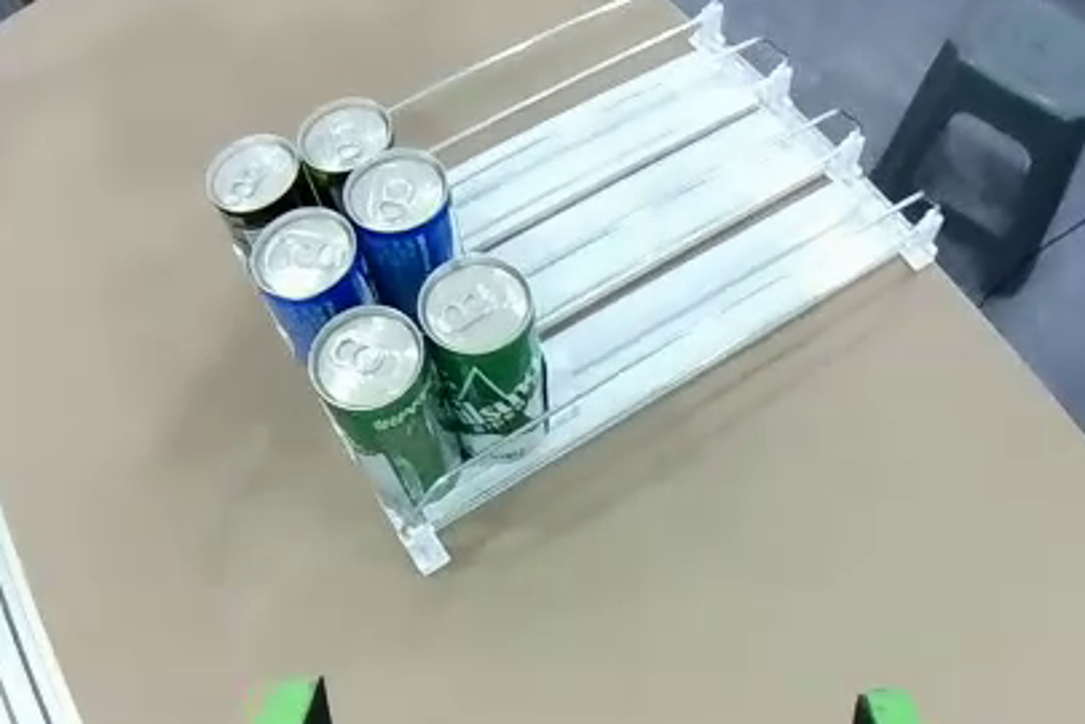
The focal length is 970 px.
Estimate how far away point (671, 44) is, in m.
0.674
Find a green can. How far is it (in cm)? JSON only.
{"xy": [478, 307], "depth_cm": 42.6}
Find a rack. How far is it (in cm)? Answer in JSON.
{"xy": [679, 213], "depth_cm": 60.5}
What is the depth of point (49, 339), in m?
0.594
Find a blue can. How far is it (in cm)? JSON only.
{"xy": [400, 194], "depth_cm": 45.2}
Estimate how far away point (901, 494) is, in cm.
52.9
